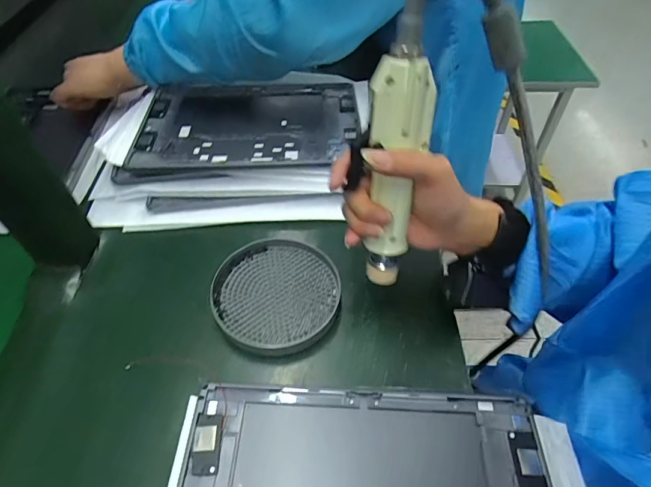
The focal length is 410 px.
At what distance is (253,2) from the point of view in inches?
16.57

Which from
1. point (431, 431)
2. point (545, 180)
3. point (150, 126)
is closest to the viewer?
point (431, 431)

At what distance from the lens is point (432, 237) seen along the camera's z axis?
32.6cm

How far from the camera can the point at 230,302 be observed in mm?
369

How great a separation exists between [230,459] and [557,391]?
282mm

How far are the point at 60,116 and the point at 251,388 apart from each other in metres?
0.532

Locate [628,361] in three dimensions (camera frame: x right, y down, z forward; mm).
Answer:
(239, 93, 321)

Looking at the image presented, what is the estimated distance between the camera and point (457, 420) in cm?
31.2

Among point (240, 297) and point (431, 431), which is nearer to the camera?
point (431, 431)

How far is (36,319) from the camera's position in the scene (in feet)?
1.180

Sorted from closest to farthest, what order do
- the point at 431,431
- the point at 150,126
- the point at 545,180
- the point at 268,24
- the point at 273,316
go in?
the point at 431,431
the point at 273,316
the point at 268,24
the point at 150,126
the point at 545,180

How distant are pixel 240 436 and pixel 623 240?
13.28 inches

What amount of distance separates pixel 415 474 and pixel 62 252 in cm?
36.2

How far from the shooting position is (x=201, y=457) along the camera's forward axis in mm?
289

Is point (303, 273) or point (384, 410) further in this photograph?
point (303, 273)

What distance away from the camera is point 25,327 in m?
0.354

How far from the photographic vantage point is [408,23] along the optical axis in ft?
0.833

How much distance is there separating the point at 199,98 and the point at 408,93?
1.141ft

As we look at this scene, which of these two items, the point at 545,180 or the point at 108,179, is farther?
the point at 545,180

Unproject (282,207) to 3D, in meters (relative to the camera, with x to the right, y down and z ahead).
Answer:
(-0.046, -0.039, 0.438)

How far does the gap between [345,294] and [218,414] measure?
149 millimetres

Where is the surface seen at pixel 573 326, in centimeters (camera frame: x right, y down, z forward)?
(20.9, 7.0, 34.4)

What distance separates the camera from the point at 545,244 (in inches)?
12.85
